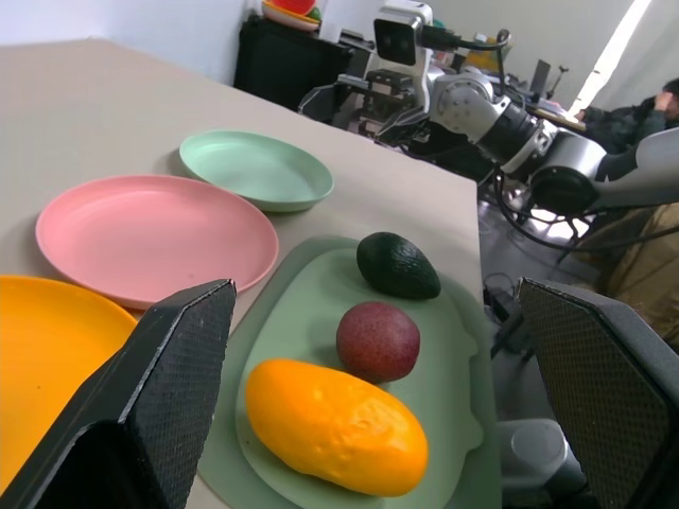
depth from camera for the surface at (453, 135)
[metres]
Around 0.466 metres

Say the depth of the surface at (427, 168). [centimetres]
Around 76.0 centimetres

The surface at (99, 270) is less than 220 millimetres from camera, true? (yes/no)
No

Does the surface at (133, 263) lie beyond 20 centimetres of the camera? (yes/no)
Yes

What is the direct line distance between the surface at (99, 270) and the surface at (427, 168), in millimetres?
Around 589 millimetres

